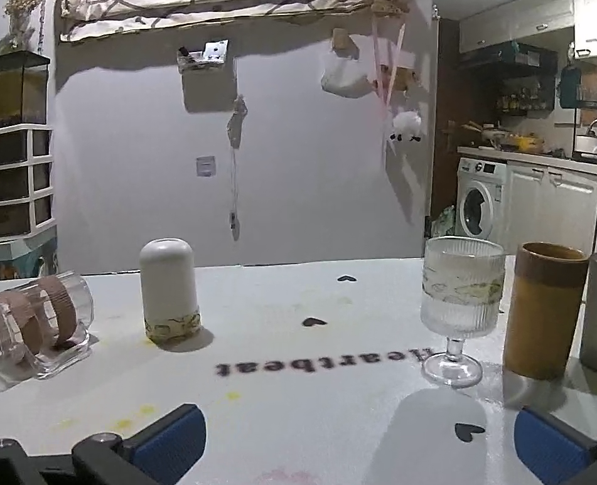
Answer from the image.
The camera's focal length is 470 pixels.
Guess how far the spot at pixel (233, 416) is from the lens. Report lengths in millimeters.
349mm
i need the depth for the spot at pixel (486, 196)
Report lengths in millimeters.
2925mm
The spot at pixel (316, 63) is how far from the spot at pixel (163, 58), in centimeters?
43.2cm
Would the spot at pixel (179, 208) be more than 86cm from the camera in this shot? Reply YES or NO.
YES
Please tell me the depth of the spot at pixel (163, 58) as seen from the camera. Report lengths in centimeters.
121.5cm
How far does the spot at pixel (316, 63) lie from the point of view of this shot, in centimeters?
127.1cm
